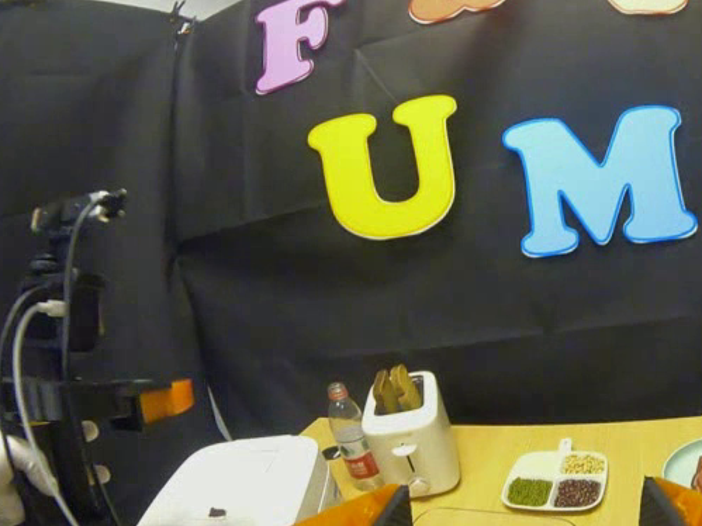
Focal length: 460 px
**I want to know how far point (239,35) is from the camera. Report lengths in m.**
1.075 metres

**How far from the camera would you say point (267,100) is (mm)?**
1027 millimetres

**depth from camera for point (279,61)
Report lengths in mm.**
1012 millimetres

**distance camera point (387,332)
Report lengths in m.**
0.941 metres

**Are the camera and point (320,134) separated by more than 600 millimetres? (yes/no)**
yes

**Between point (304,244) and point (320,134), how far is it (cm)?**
27.0 centimetres

